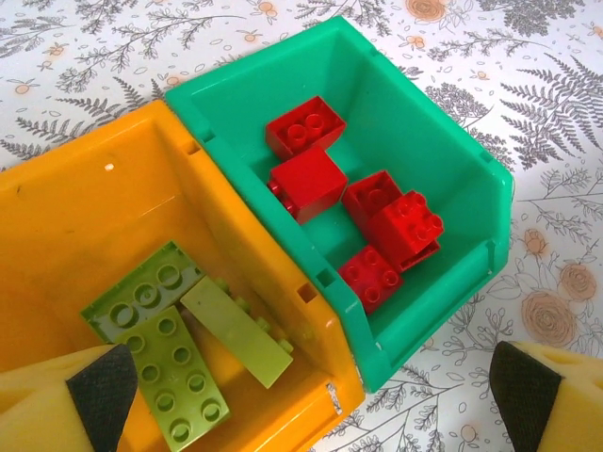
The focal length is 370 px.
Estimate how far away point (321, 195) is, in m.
0.22
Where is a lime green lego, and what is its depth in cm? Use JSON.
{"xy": [168, 273], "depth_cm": 21.5}
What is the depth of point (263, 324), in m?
0.19
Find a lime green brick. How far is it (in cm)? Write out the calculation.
Pixel: (265, 357)
Edge pixels: (195, 284), (283, 371)
Apparent span = √((283 − 195)² + (371 − 284)²) = 124 px
Physical span ≈ 6.3 cm
Depth = focal length × physical span ÷ apparent span = 370 × 6.3 ÷ 124 = 18.8 cm
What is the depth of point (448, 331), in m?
0.23
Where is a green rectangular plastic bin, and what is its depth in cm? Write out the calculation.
Pixel: (399, 132)
Edge pixels: (274, 45), (456, 308)
Apparent span = √((456 − 274)² + (308 − 45)²) = 320 px
Physical span ≈ 18.1 cm
Depth = focal length × physical span ÷ apparent span = 370 × 18.1 ÷ 320 = 20.9 cm
